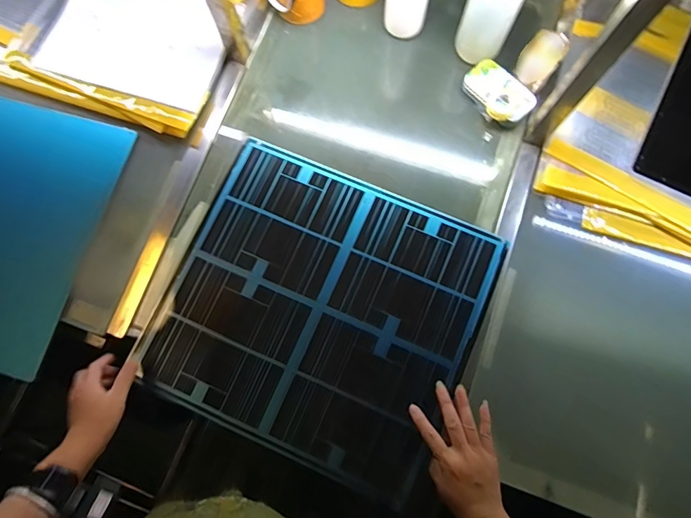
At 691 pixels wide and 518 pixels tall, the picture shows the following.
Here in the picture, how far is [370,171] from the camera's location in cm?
67.8

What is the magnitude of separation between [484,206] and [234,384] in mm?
467

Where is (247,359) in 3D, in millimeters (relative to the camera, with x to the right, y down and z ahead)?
(-145, 147, 619)

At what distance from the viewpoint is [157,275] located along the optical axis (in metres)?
0.648

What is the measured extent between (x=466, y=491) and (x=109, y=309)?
0.563 meters

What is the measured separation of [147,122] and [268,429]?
0.507m

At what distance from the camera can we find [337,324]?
0.629 metres

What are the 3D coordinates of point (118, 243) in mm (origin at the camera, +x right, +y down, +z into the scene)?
(-357, -24, 660)

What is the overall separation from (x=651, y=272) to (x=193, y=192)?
77.5 cm

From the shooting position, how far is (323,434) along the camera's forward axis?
0.600m

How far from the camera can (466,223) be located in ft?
2.186

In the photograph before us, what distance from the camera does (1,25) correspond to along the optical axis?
2.356ft

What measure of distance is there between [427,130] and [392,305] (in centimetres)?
29.9

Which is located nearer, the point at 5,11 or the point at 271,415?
the point at 271,415

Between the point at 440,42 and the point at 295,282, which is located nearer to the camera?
the point at 295,282

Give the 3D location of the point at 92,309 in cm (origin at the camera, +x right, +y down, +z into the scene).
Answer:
(-38.5, 7.7, 63.8)

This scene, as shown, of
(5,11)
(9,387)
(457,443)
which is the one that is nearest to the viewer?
(457,443)

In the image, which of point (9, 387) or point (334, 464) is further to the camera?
point (9, 387)

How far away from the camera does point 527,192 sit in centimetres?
67.2

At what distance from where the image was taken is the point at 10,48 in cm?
69.5

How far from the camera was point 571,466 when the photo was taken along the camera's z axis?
65.9cm

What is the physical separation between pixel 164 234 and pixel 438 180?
17.39 inches

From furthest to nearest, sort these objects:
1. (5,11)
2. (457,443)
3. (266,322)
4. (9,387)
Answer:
1. (9,387)
2. (5,11)
3. (266,322)
4. (457,443)
